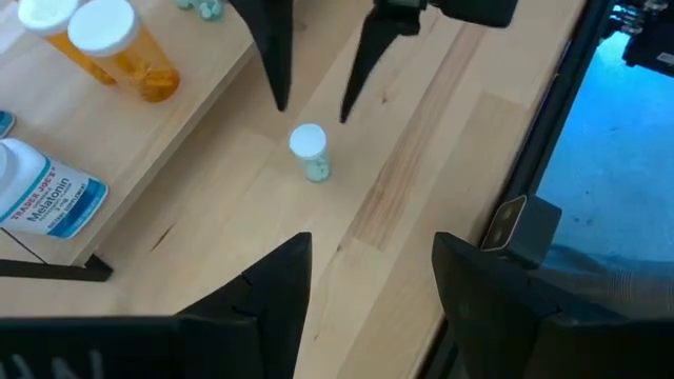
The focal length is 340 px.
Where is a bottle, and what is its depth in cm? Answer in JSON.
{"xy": [53, 196], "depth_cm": 21.6}
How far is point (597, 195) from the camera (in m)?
1.109
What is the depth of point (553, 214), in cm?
22.6
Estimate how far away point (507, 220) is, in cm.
24.1
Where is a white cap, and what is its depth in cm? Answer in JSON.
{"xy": [103, 25], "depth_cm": 22.4}
